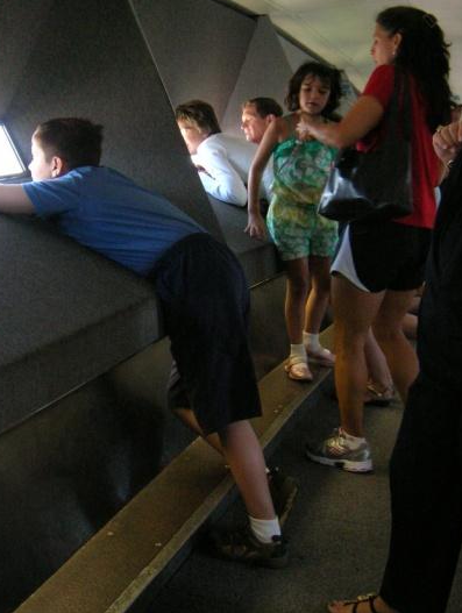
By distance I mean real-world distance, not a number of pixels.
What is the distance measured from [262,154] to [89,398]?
76.2 inches

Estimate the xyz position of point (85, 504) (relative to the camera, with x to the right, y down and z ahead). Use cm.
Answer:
(-48, 65, 291)

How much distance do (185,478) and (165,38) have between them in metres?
2.82

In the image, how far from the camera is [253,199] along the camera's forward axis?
471 centimetres

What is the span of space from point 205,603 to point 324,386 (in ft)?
6.49

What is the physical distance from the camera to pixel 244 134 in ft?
20.4

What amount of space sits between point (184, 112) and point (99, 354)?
2.61 m

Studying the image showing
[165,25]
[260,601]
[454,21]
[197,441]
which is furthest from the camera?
[454,21]

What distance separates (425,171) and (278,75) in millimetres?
3386

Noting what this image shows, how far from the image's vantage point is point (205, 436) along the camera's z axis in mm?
2964

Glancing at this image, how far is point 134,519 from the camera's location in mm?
3006

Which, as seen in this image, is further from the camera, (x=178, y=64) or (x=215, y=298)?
(x=178, y=64)

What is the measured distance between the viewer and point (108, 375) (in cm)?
323

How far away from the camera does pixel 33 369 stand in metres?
2.46

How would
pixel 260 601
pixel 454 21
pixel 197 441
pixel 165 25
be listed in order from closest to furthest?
pixel 260 601
pixel 197 441
pixel 165 25
pixel 454 21

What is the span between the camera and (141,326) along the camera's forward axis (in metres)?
3.05

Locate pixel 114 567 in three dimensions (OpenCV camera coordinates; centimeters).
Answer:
(-36, 80, 272)

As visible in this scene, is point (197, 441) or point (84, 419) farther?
point (197, 441)

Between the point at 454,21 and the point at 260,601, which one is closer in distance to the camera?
the point at 260,601

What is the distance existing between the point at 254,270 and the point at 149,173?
2.77 ft

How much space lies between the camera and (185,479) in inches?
131

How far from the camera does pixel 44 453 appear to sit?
2766 millimetres

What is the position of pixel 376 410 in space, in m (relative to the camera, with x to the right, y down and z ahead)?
(0.74, 0.53, 4.56)
